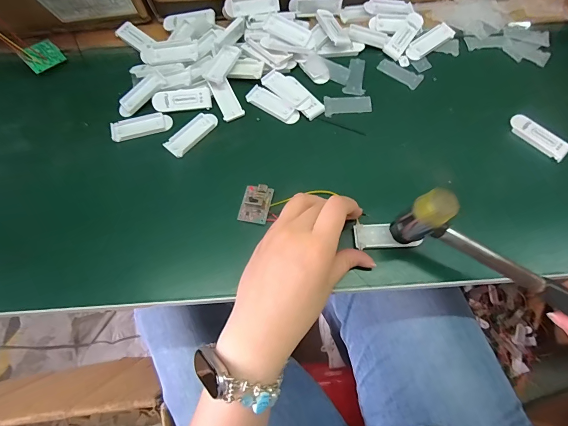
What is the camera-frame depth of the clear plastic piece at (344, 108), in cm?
33.7
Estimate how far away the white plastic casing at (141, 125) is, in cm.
32.6
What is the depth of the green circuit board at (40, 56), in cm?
34.8
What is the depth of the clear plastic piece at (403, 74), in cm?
35.5
